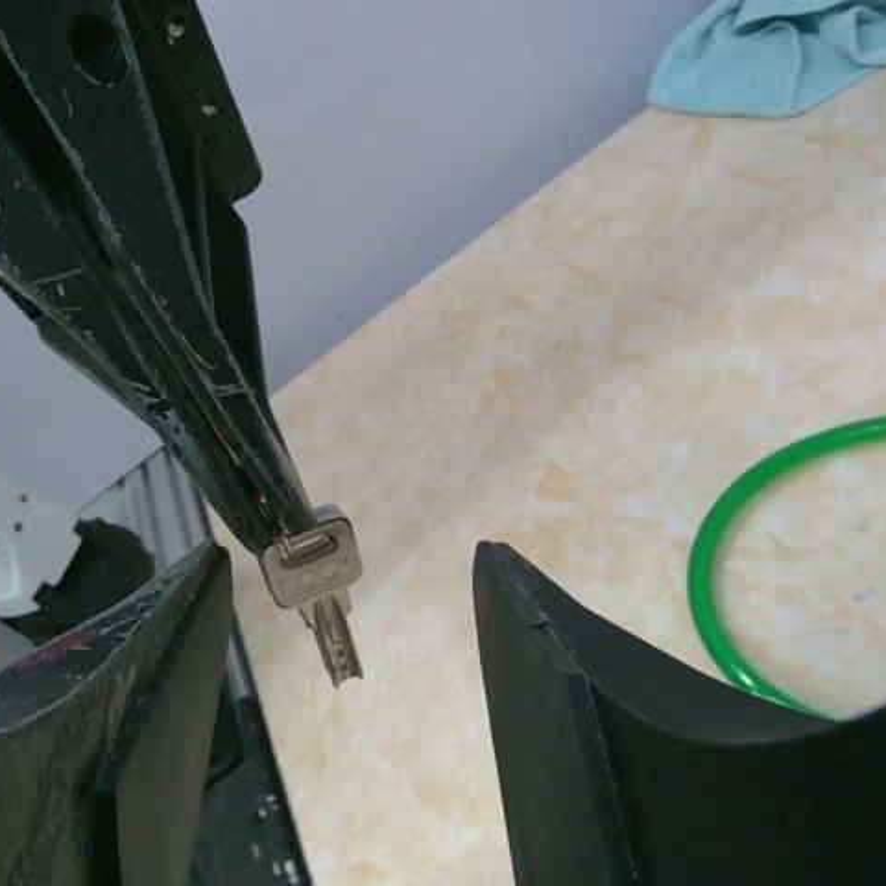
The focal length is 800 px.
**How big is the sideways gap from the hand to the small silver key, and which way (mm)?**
left: 8 mm

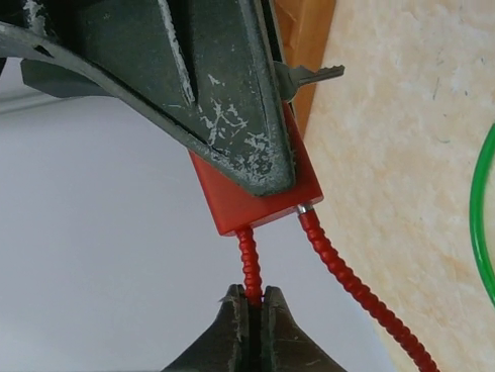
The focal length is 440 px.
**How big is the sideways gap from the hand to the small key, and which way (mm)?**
right: 11 mm

